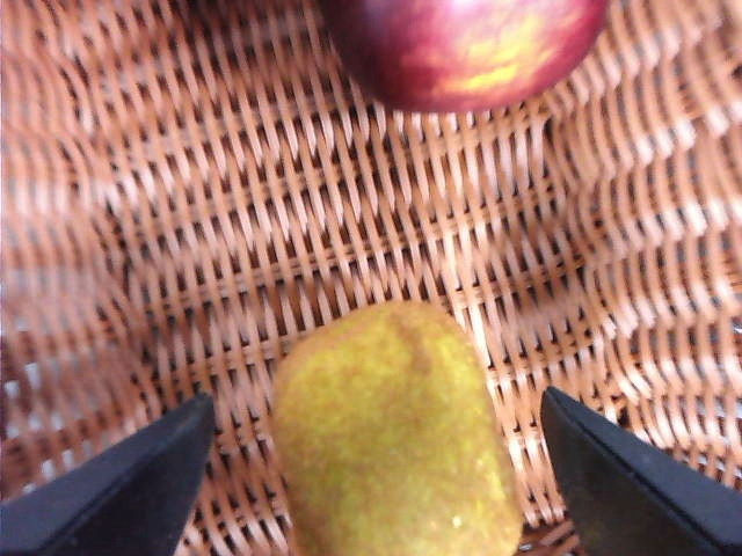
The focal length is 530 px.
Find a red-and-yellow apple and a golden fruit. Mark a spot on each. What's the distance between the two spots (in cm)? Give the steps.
Red-and-yellow apple: pixel (464, 39), depth ≈ 10.5 cm
Golden fruit: pixel (394, 453), depth ≈ 10.7 cm
Gap in the image plane ≈ 8.4 cm
Depth gap = 10.7 − 10.5 = 0.2 cm
Distance = √(gap in the image plane² + depth gap²) = √(8.4² + 0.2²) = 8.4 cm
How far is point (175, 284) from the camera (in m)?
0.150
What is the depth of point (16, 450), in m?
0.112
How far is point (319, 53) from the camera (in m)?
0.151
